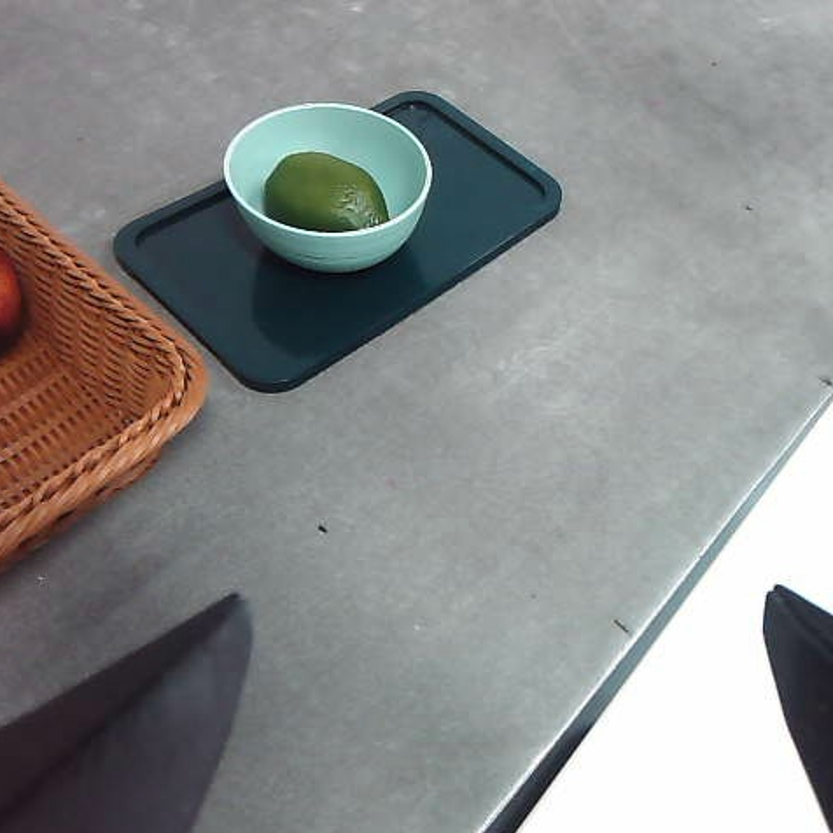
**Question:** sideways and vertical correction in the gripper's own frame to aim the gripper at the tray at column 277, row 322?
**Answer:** Left: 141 mm, down: 41 mm

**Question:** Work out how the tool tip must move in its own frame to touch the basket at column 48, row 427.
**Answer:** Left: 239 mm, down: 77 mm, forward: 280 mm

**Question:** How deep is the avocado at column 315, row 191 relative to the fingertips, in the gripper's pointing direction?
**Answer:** Approx. 392 mm

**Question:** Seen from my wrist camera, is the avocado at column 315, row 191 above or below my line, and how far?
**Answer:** Up: 33 mm

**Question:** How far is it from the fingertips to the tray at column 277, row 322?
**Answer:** Approx. 390 mm

